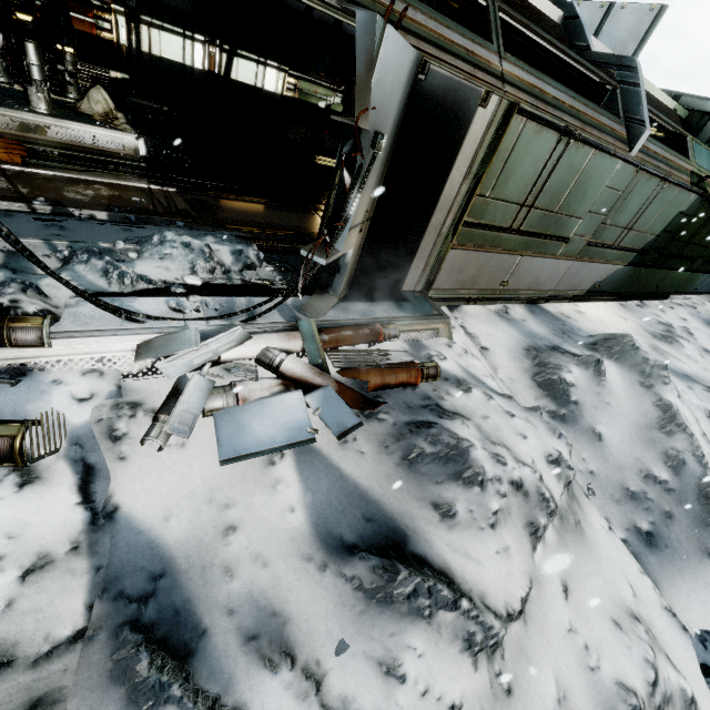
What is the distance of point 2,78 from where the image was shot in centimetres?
668

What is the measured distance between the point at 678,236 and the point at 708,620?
8.72m

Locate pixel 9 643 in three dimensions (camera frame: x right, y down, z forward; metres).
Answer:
(-1.73, 1.45, 1.78)

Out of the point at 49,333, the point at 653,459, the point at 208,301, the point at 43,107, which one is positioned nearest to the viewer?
the point at 49,333

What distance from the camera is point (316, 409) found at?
3238mm

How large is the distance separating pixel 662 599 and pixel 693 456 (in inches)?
82.3

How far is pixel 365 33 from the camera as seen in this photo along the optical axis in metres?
2.40

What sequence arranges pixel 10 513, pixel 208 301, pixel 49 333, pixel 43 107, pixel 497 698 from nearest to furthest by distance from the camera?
pixel 10 513
pixel 497 698
pixel 49 333
pixel 208 301
pixel 43 107

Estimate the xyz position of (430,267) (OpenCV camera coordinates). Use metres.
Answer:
(1.21, -1.38, 5.63)

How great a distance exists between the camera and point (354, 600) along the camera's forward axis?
2369mm

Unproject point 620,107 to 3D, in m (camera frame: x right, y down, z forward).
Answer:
(4.70, -4.38, 6.28)

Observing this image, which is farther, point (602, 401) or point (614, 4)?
point (614, 4)

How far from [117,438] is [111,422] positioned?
0.16 metres

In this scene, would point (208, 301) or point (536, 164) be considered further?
point (536, 164)

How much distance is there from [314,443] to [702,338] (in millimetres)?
12223

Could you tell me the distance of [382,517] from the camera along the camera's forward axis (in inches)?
115

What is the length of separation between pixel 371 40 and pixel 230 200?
6184mm

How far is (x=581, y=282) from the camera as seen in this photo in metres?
8.04

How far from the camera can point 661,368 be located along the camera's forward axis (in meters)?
5.98

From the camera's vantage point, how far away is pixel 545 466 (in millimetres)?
3625

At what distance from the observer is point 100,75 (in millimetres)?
8336

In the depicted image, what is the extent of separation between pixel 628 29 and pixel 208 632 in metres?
18.8
